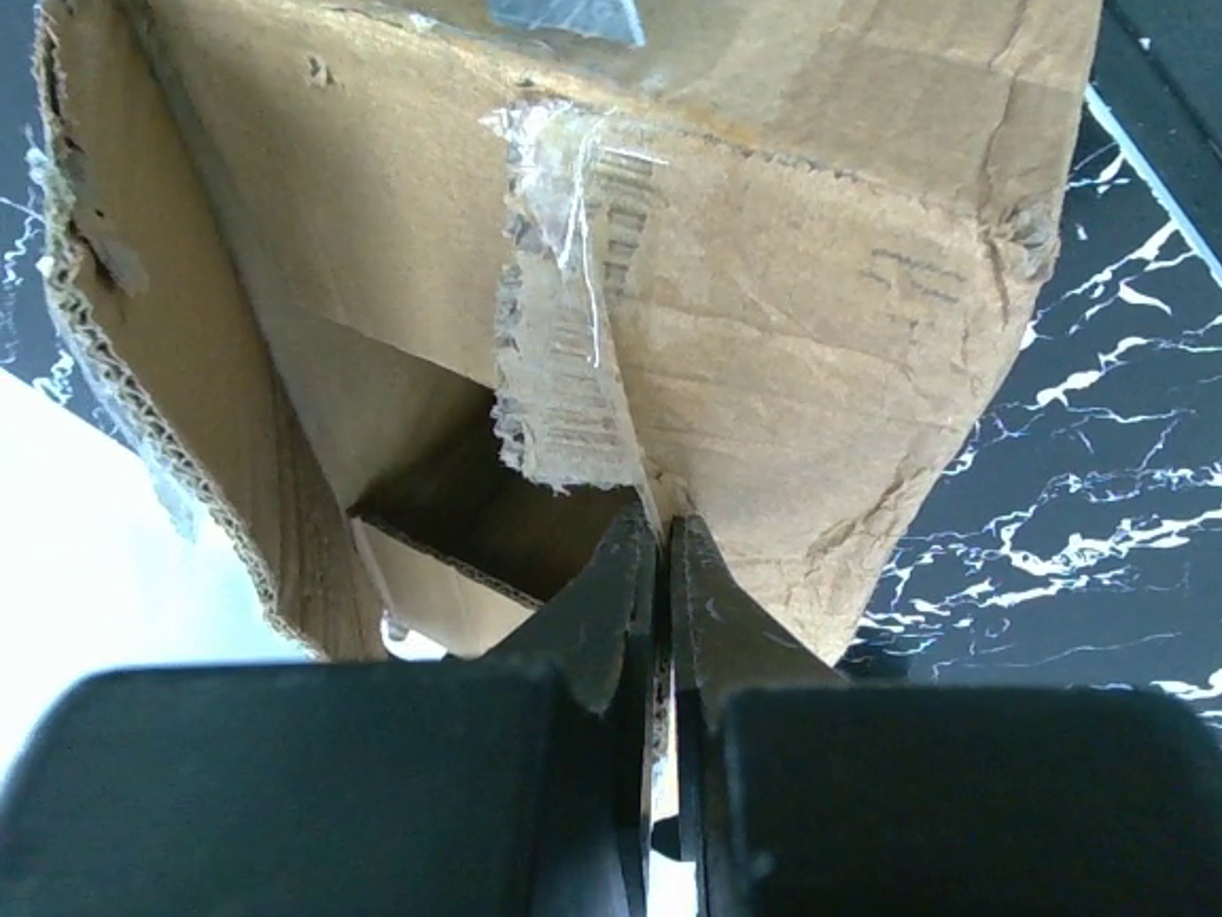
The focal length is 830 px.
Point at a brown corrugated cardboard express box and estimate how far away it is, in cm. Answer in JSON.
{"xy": [397, 257], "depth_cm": 13.9}
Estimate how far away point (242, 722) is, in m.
0.03
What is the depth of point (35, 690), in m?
0.60
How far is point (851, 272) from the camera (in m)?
0.11
